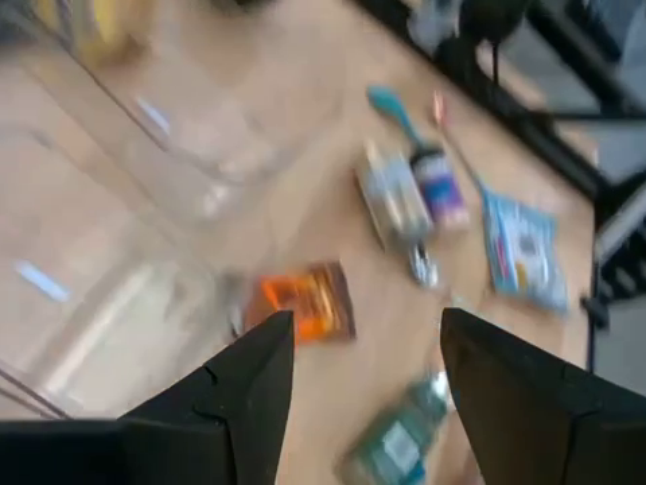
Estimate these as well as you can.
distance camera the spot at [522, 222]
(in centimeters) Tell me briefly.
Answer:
Approximately 58.3 centimetres.
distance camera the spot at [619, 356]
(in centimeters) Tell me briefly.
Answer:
Approximately 199.3 centimetres.
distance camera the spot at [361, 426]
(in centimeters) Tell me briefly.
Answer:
Approximately 38.6 centimetres.
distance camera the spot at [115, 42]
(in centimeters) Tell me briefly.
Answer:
Approximately 39.5 centimetres.
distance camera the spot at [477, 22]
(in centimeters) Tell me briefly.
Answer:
Approximately 63.2 centimetres.
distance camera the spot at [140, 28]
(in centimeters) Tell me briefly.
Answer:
Approximately 40.4 centimetres.
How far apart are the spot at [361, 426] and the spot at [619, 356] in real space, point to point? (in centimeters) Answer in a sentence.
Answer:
That's roughly 212.5 centimetres.
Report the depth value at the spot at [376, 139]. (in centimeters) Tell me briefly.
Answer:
Roughly 55.5 centimetres from the viewpoint.
